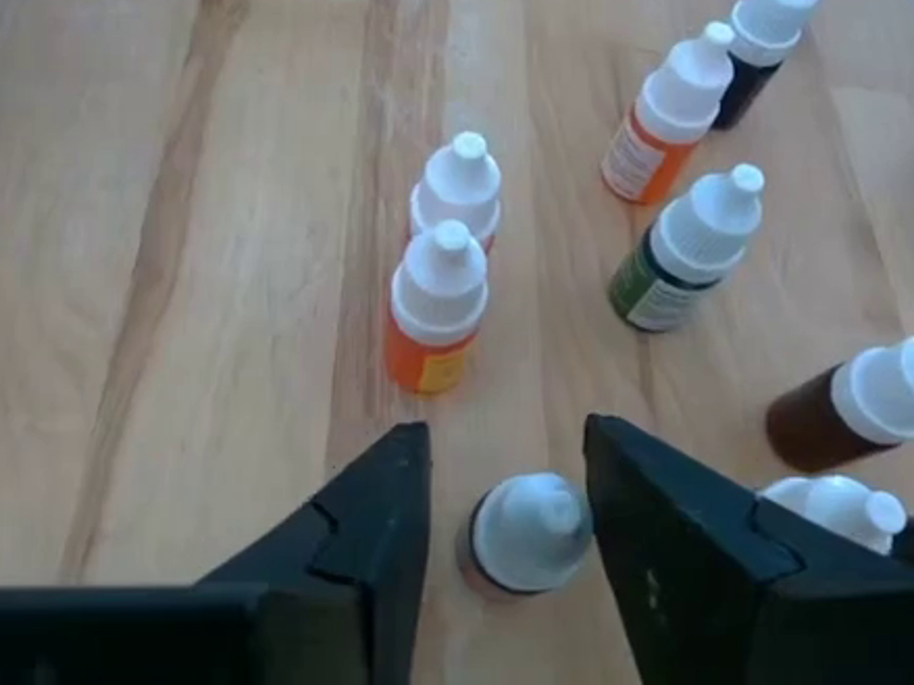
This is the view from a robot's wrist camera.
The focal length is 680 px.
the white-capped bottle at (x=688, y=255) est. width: 0.018 m
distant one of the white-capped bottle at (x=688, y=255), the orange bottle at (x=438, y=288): the white-capped bottle
